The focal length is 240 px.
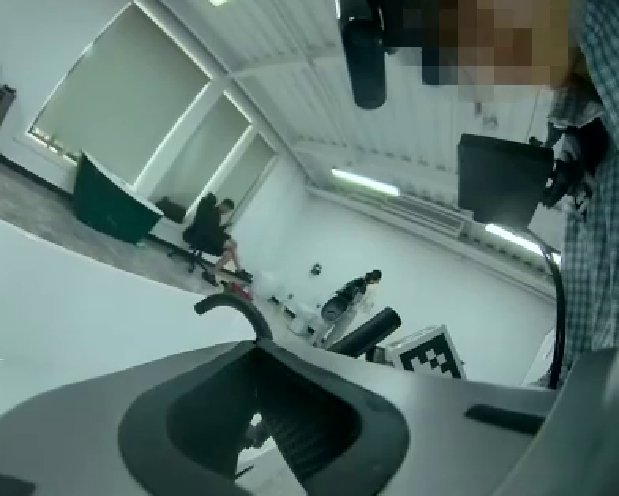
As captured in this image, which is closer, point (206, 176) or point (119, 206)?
point (119, 206)

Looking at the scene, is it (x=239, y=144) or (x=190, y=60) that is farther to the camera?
(x=239, y=144)

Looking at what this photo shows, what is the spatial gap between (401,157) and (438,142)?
71.7 centimetres

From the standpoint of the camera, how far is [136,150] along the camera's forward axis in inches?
102.47

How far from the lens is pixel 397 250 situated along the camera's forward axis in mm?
4497

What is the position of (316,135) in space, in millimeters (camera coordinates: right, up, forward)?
(186, 1965, 3953)

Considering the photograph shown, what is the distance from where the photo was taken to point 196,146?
10.575 feet

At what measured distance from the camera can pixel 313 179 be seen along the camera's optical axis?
5.239m

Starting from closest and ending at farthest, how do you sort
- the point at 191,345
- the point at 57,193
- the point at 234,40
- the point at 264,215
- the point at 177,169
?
the point at 191,345 → the point at 57,193 → the point at 234,40 → the point at 177,169 → the point at 264,215

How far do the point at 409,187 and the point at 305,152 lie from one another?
6.258 ft

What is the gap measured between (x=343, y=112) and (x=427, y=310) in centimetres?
339.3

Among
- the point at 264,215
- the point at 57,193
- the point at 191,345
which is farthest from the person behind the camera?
the point at 264,215

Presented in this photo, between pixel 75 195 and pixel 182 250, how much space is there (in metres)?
2.009

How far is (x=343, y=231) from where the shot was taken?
16.443 ft

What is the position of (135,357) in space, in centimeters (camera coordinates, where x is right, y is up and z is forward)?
(-76.0, -53.7, 86.3)

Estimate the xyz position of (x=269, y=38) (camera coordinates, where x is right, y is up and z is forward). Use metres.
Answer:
(-0.347, 2.513, 2.219)

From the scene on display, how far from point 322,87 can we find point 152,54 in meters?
2.408

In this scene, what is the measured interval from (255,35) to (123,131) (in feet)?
7.237

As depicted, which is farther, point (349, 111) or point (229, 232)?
point (229, 232)

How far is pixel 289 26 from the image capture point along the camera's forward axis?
1.822 metres

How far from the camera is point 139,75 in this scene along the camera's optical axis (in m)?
2.149

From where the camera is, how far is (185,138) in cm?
302.8

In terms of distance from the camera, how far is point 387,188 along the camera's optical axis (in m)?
3.668
